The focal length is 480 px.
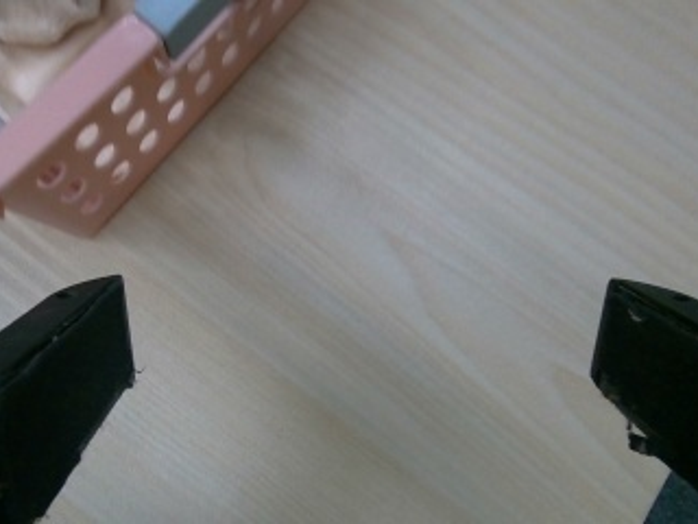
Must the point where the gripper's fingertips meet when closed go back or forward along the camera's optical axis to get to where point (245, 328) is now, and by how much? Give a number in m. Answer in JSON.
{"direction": "forward", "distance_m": 0.067}

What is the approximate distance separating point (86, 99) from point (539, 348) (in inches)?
6.97

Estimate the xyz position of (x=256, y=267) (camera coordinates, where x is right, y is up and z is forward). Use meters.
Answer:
(-0.037, -0.002, 0.184)

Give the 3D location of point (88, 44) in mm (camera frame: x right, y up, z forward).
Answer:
(-105, 87, 182)

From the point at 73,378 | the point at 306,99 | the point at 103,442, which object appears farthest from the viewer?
the point at 306,99

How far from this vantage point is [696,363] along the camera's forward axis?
70 millimetres

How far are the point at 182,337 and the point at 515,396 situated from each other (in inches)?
5.14

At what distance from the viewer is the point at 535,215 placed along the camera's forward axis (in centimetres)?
20.3

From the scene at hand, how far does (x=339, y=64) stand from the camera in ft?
0.668

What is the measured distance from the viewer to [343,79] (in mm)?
203

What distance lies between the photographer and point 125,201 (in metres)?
0.181

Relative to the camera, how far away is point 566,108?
0.701 ft

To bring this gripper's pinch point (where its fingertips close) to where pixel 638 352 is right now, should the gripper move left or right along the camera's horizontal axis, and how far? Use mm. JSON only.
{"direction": "right", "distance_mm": 46}

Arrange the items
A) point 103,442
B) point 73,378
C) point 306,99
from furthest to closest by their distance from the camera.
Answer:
1. point 306,99
2. point 103,442
3. point 73,378

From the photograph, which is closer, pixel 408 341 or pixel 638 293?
pixel 638 293

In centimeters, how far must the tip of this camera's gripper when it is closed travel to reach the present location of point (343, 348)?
7.5

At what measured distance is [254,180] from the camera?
190mm

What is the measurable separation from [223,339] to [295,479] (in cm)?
5.8

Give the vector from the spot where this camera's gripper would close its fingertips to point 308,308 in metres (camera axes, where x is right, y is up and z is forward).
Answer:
(-0.017, -0.012, 0.071)

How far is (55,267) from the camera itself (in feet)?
0.572

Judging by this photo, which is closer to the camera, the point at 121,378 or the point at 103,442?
the point at 121,378

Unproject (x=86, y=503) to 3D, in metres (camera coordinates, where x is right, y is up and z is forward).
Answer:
(-0.094, -0.086, 0.163)

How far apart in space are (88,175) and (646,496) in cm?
23.2

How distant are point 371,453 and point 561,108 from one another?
0.166 meters

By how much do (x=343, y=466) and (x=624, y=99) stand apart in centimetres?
19.8

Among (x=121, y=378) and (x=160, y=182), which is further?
(x=160, y=182)

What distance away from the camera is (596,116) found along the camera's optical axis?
215mm
